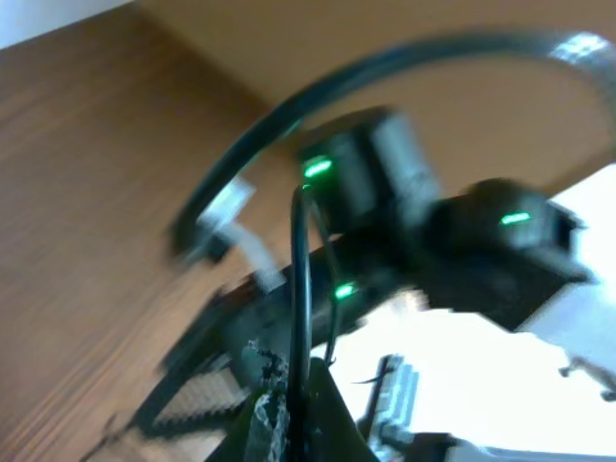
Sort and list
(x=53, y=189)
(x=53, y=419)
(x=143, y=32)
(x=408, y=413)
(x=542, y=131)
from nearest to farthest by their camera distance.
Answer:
(x=53, y=419)
(x=53, y=189)
(x=408, y=413)
(x=542, y=131)
(x=143, y=32)

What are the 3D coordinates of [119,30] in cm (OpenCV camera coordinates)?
(-34.4, -36.7, 75.4)

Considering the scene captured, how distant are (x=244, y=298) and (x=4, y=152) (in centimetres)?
48.4

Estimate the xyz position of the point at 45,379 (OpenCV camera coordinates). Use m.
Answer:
(-0.269, 0.152, 0.421)

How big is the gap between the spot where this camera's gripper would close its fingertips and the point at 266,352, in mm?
130

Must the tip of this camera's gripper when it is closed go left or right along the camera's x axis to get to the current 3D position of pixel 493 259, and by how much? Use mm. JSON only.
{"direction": "right", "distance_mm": 99}

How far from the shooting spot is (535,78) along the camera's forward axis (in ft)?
2.162

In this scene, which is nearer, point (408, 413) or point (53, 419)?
point (53, 419)

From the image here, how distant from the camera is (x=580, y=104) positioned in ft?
2.153

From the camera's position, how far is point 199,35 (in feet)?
2.734

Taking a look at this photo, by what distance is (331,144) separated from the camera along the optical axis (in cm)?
23.4

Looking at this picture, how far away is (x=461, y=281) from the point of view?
0.744 feet

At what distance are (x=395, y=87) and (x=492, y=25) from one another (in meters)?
0.178

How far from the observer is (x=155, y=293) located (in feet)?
1.727

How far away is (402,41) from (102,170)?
1.713 ft

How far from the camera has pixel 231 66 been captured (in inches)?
33.42

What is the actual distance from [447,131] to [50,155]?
64.3cm

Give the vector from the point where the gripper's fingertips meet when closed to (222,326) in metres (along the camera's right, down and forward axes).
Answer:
(-0.042, 0.015, 0.116)

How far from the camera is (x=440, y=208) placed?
0.259 meters

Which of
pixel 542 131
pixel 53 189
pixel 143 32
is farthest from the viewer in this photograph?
pixel 143 32

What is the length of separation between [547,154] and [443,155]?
0.572ft

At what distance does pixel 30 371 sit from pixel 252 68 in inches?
25.61

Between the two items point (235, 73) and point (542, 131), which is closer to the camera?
point (542, 131)

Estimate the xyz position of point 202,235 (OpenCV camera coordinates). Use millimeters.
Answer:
(-65, 3, 257)

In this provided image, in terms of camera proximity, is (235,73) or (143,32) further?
(235,73)

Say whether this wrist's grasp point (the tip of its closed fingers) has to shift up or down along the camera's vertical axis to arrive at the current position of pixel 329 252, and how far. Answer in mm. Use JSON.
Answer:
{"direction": "up", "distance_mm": 20}

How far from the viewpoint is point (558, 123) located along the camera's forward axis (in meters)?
0.685
